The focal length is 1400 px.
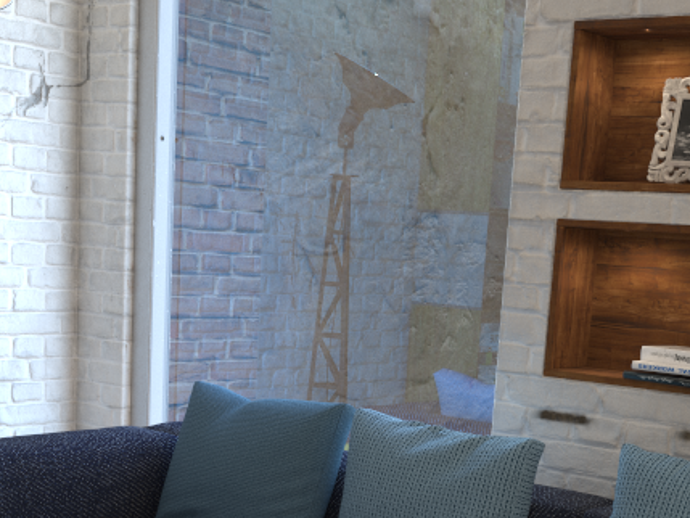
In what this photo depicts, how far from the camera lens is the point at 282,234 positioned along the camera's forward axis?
4.35m

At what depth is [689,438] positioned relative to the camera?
316 centimetres

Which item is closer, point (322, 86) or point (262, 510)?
point (262, 510)

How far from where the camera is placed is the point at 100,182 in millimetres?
4726

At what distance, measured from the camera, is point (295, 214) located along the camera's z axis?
4.31m

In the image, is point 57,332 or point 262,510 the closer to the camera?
point 262,510

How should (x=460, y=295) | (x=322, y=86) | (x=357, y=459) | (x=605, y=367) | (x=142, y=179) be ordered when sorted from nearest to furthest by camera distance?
(x=357, y=459)
(x=605, y=367)
(x=460, y=295)
(x=322, y=86)
(x=142, y=179)

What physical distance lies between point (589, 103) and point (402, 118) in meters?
0.74

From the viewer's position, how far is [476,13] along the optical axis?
392 centimetres

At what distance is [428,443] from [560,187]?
0.69 m

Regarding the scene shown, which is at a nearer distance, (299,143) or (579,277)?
(579,277)

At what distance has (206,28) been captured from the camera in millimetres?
4559

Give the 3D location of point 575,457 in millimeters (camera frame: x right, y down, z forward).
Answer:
(555, 470, 3352)

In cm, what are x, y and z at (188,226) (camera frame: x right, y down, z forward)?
(-49, -10, 460)

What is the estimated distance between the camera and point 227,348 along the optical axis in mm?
4484

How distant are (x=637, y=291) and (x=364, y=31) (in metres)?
1.19

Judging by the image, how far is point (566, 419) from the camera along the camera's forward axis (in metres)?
3.37

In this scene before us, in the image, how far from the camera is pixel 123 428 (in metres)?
3.77

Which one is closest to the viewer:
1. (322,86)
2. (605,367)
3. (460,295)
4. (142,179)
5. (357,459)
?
(357,459)

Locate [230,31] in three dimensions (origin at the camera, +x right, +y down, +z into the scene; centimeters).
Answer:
(-34, -66, 449)

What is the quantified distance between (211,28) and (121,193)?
23.1 inches

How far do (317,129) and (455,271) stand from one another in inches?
25.4

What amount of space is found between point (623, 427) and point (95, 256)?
6.93 feet
